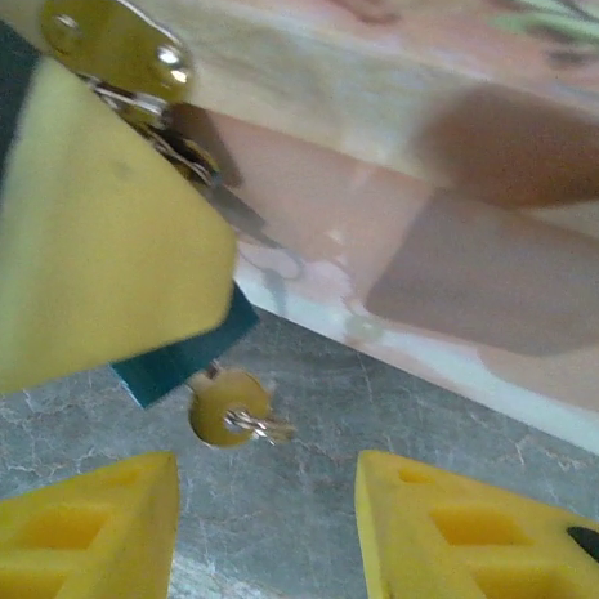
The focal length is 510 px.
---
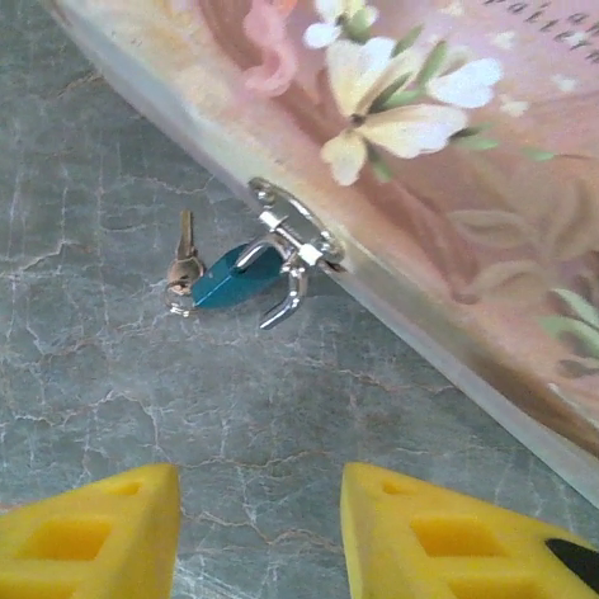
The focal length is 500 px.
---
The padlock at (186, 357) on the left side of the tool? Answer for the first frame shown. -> Yes.
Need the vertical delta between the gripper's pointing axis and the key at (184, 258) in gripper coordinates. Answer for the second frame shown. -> Up by 0.9 centimeters.
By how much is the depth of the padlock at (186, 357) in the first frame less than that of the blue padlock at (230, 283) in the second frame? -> 5.6 centimeters.
